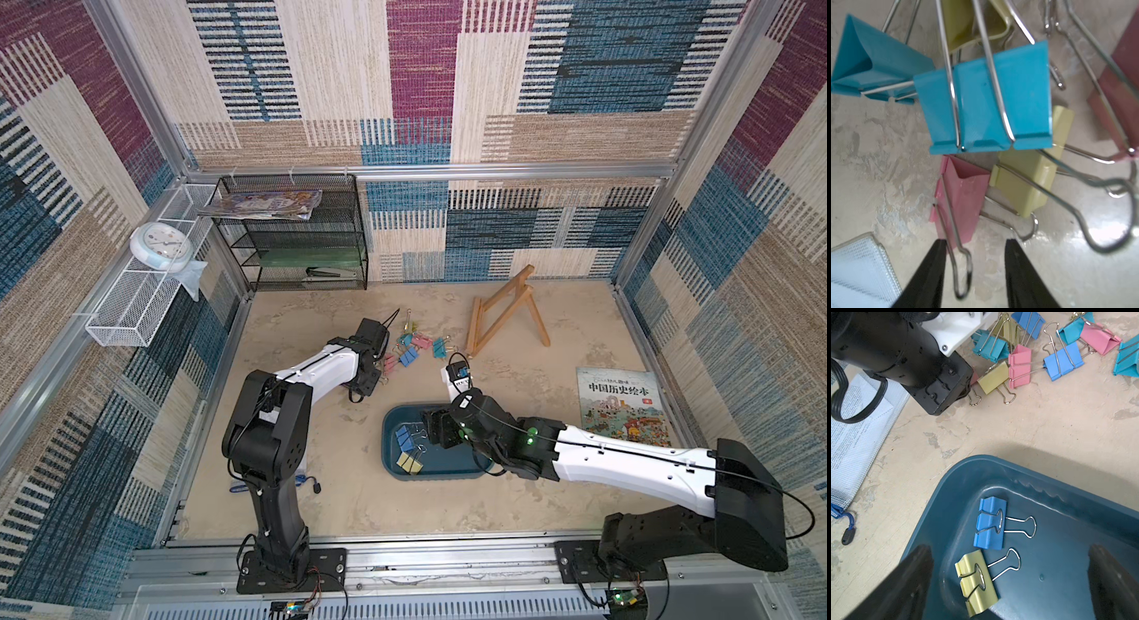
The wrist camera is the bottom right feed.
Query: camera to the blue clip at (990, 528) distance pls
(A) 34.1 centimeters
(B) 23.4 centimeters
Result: B
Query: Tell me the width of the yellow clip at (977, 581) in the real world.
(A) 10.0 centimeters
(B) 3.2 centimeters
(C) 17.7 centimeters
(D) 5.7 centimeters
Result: B
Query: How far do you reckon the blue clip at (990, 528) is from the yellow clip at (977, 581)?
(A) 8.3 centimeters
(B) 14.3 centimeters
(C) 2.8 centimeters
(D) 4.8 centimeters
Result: D
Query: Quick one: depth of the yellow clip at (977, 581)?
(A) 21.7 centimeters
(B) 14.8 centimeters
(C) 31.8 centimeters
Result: A
